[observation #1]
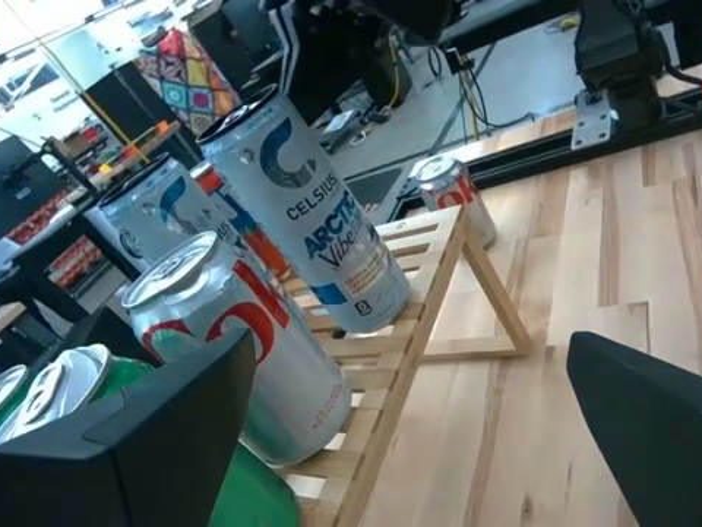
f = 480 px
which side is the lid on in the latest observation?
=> left
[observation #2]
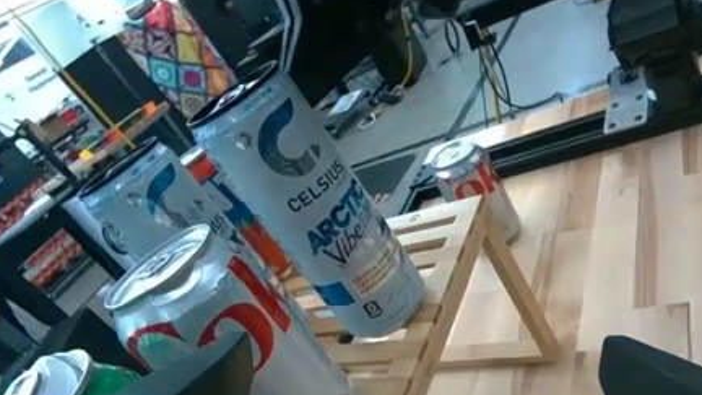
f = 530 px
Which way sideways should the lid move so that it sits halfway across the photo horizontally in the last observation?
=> right
